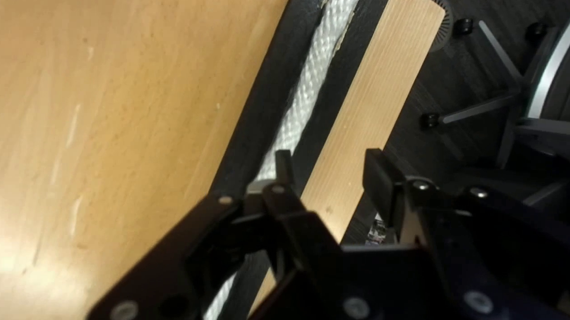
Input: I'd like the distance from the camera to the spot at pixel [419, 211]. Answer in centimetres.
Output: 9.9 centimetres.
Input: I'd like the distance from the camera to the spot at pixel [342, 108]. Answer in centimetres.
Output: 32.0 centimetres.
Input: I'd like the distance from the camera to the spot at pixel [49, 88]. Answer in centimetres.
Output: 25.0 centimetres.
